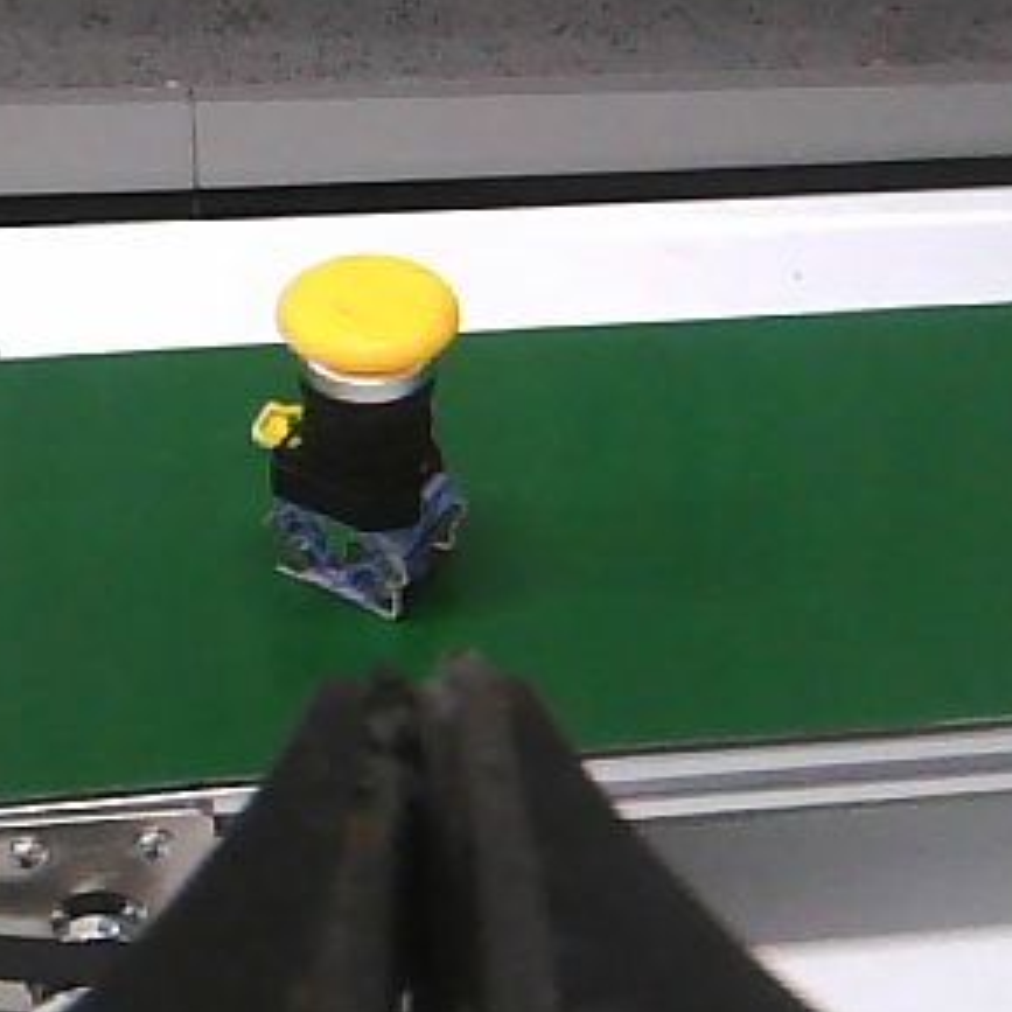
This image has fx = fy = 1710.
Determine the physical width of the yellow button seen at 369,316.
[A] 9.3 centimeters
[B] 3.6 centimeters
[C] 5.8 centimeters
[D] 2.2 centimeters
B

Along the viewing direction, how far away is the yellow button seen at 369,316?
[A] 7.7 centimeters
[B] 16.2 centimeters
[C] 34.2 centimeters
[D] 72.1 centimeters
C

